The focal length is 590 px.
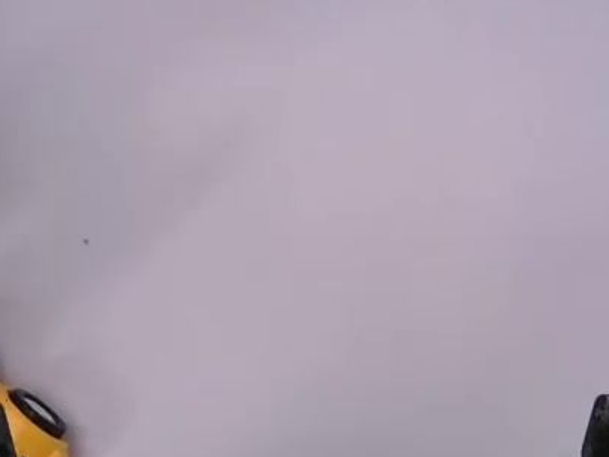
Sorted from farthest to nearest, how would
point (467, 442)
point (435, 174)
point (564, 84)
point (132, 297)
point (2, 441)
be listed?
point (564, 84), point (435, 174), point (132, 297), point (467, 442), point (2, 441)

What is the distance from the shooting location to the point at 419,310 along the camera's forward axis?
26.3 cm

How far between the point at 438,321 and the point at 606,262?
85mm

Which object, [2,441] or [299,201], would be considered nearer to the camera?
[2,441]

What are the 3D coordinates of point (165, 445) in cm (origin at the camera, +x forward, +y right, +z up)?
(24.0, -5.7, -8.8)

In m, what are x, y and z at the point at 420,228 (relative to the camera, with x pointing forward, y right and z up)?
(0.279, 0.055, 0.000)

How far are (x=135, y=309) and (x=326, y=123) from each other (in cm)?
13.1

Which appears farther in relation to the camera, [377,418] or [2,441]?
[377,418]

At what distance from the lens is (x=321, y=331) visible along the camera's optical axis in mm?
259

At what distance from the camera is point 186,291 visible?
266 millimetres

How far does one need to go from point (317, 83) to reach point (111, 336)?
165mm

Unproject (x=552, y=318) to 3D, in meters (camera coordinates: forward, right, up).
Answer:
(0.262, 0.110, -0.040)

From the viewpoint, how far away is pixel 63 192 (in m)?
0.29

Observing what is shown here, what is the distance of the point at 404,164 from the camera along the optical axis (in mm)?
294

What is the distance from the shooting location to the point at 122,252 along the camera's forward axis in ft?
0.90

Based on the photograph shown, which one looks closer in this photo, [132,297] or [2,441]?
[2,441]

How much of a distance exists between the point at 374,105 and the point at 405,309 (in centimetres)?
11.0

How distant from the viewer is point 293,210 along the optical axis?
0.927 feet

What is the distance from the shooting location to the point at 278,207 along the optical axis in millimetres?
283

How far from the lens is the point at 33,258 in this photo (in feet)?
0.89

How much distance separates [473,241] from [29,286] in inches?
8.11

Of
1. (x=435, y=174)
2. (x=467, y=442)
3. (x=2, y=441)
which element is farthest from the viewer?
(x=435, y=174)

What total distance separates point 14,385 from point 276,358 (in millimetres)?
112
